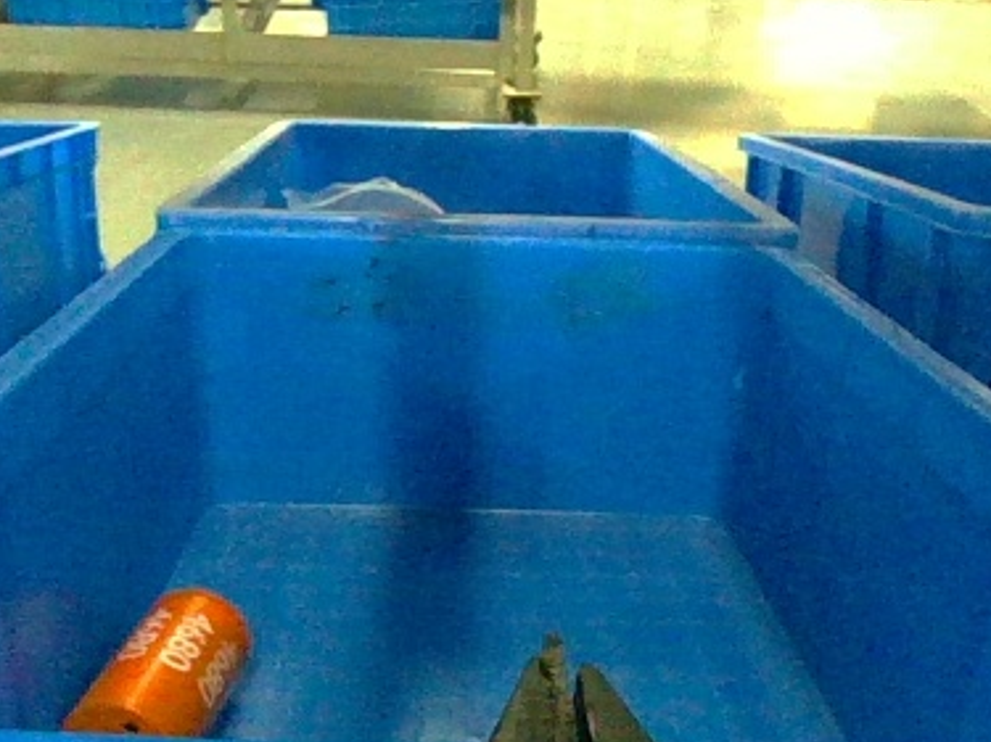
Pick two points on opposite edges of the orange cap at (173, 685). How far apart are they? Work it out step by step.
True span ≈ 4.5 cm
Edge pixels: (123, 646), (217, 719)
Span in pixels = √((217 − 123)² + (719 − 646)²) = 119 px
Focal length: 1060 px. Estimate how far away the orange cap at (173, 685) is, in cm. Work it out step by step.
Distance = focal length × true span ÷ span in pixels = 1060 × 4.5 ÷ 119 = 40.1 cm
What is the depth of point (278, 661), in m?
0.47
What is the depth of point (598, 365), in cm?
56.7
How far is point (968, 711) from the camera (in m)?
0.32
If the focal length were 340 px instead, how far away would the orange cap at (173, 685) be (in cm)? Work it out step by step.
Distance = focal length × true span ÷ span in pixels = 340 × 4.5 ÷ 119 = 12.9 cm
